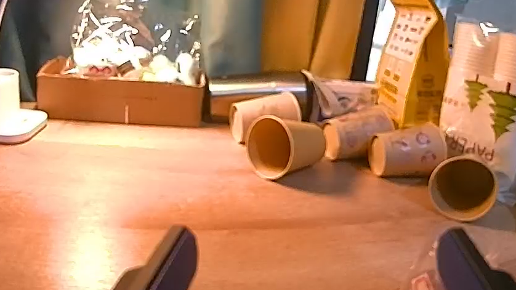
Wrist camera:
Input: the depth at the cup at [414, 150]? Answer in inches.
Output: It's 18.1 in away.
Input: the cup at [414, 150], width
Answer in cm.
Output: The cup at [414, 150]: about 6.0 cm.
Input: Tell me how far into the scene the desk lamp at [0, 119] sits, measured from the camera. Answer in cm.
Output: I'd estimate 36.4 cm.
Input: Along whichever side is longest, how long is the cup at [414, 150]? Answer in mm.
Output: around 103 mm
